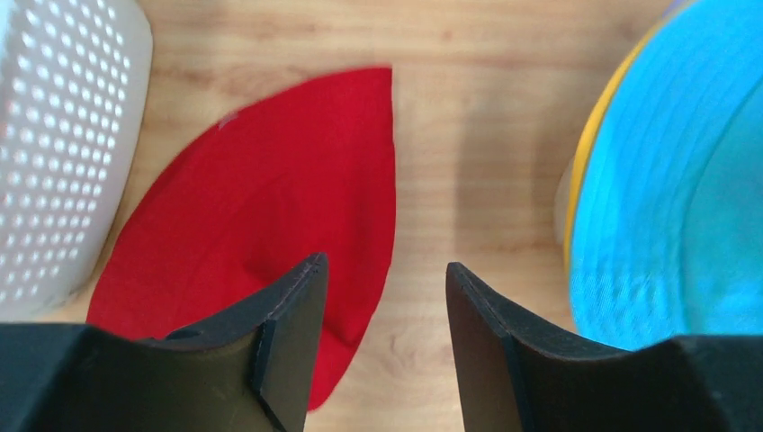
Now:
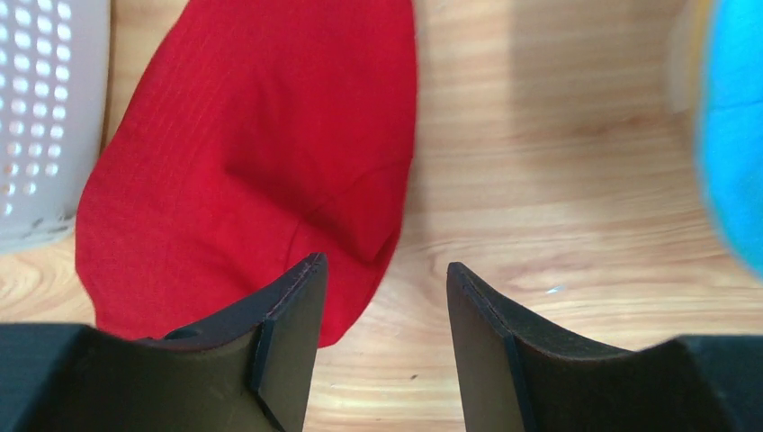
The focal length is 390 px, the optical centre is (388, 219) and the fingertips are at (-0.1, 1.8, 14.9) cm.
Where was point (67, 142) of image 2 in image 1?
[89, 230]
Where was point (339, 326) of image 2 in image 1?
[322, 393]
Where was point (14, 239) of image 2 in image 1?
[27, 314]
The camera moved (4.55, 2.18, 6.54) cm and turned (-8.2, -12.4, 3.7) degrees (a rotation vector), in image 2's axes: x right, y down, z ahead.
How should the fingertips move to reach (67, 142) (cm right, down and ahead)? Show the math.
Match in image 1: (89, 230)
Lens distortion: small
Corrected for the turn = (89, 230) rotated by (8.2, 12.4, -3.7) degrees = (204, 190)
Disparity in x = 204 - 67 = 137 px
Pixels from centre = 204 - 388 = -184 px
Depth = (focal length × move right - pixels from centre × move ahead) / disparity = (390 × 4.55 - (-184) × 6.54) / 137 = (1774.5 - (-1203.36)) / 137 = 2977.86 / 137 = 21.7 cm
Right of the camera ≈ -18.2 cm
Down from the camera ≈ -4.4 cm
Offset = (right, down, depth) - fingertips = (-18.2, -4.4, 21.7) - (-0.1, 1.8, 14.9) = (-18.1, -6.2, 6.8) cm
If I closed now, would that point be between the fingertips? no
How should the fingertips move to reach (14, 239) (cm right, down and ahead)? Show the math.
Match in image 1: (27, 314)
Lens distortion: small
Corrected for the turn = (27, 314) rotated by (8.2, 12.4, -3.7) degrees = (169, 263)
Disparity in x = 169 - 14 = 155 px
Pixels from centre = 169 - 388 = -219 px
Depth = (focal length × move right - pixels from centre × move ahead) / disparity = (390 × 4.55 - (-219) × 6.54) / 155 = (1774.5 - (-1432.26)) / 155 = 3206.76 / 155 = 20.7 cm
Right of the camera ≈ -20.2 cm
Down from the camera ≈ 1.1 cm
Offset = (right, down, depth) - fingertips = (-20.2, 1.1, 20.7) - (-0.1, 1.8, 14.9) = (-20.1, -0.7, 5.8) cm
If I closed now, would that point be between the fingertips? no
